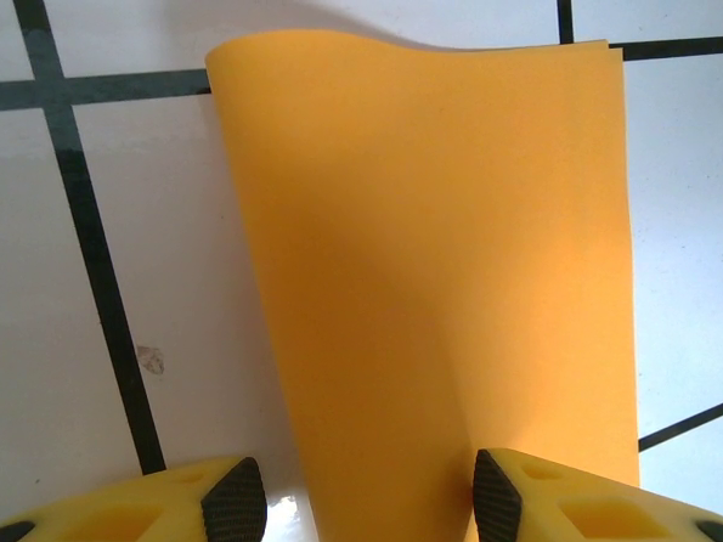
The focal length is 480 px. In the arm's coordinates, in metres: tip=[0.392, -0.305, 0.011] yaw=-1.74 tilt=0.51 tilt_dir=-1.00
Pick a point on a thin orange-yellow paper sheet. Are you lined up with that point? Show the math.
Thin orange-yellow paper sheet: at (434, 197)
Spot straight below the gripper: (357, 464)
Gap right in the image ≈ 0.016 m
Gap up in the image ≈ 0.053 m
Image right, in the arm's axes = (cos(yaw), sin(yaw)) = (cos(-1.74), sin(-1.74)) = (-0.168, -0.986)
Image up, in the arm's axes = (-sin(yaw), cos(yaw)) = (0.986, -0.168)
Move = gap right · image right + gap up · image up = 0.016 · (-0.168, -0.986) + 0.053 · (0.986, -0.168) = (0.050, -0.025) m
Goal = tip + move = (0.392, -0.305) + (0.050, -0.025) = (0.442, -0.330) m
Length of the move = √(0.050² + (-0.025)²) = 0.056 m
Lined up (within 0.02 m)? 0.056 ≥ 0.02, so no
